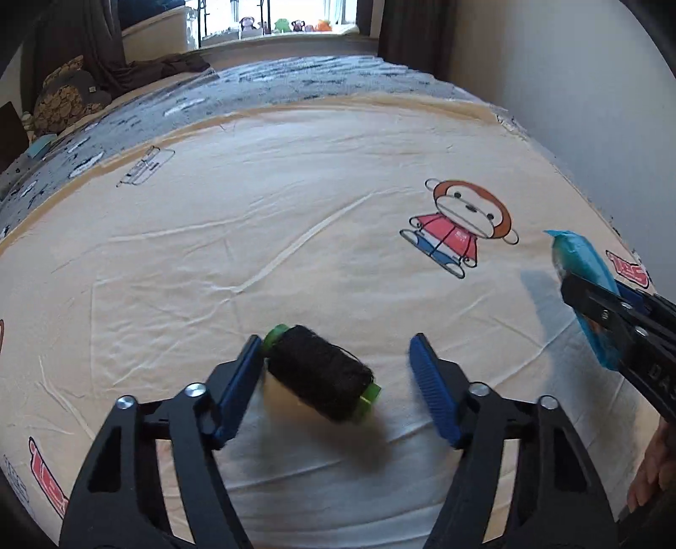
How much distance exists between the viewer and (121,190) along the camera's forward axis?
21.2 cm

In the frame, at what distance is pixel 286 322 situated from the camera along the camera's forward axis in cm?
13.4

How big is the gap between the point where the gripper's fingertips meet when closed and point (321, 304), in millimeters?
22

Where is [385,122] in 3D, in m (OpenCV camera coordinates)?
(0.064, -0.199, 0.301)

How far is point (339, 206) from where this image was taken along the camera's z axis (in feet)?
0.627

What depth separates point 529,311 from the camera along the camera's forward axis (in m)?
0.140

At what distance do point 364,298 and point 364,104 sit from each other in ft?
1.100

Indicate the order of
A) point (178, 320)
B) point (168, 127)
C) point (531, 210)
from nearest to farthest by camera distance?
1. point (178, 320)
2. point (531, 210)
3. point (168, 127)

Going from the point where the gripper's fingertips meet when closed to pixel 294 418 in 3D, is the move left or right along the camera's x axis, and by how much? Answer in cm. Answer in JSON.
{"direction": "left", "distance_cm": 2.0}

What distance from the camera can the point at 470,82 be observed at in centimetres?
105.5

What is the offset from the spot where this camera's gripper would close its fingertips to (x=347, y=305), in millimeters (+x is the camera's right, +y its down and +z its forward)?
(5, -17, 11)

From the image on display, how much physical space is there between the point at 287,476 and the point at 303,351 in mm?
61

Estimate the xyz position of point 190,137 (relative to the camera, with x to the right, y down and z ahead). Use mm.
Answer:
(-195, -178, 271)

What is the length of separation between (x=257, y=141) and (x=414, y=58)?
135.7cm

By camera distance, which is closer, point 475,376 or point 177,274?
point 475,376

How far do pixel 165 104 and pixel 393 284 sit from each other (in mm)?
637

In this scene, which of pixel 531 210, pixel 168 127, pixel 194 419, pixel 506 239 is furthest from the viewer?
pixel 168 127

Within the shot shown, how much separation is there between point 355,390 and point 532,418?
68mm

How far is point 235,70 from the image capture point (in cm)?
64.9

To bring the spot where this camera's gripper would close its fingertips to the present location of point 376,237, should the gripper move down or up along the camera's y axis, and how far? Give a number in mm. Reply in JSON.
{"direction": "up", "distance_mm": 58}

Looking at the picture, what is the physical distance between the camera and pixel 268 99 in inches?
13.60

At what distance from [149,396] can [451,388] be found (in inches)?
5.70

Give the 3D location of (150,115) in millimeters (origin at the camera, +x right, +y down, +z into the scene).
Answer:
(-399, -334, 370)

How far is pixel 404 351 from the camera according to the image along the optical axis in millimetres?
126

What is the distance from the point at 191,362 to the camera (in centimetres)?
11.6

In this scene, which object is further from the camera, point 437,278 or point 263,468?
point 437,278

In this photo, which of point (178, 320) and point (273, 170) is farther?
point (273, 170)
